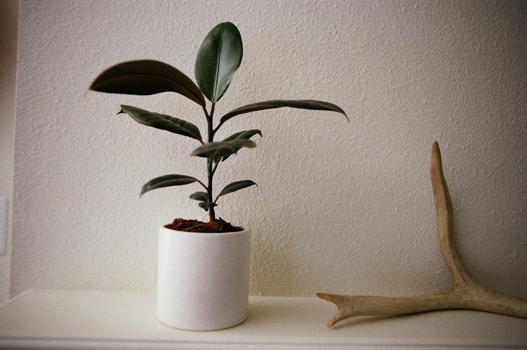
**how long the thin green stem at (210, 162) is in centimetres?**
17.8 cm

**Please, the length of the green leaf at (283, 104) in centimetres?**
16.3 cm

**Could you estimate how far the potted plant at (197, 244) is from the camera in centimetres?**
60.9 cm

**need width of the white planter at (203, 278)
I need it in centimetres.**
13.1 cm

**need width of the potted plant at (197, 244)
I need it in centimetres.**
41.7 cm

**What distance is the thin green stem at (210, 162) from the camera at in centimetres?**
64.5 cm

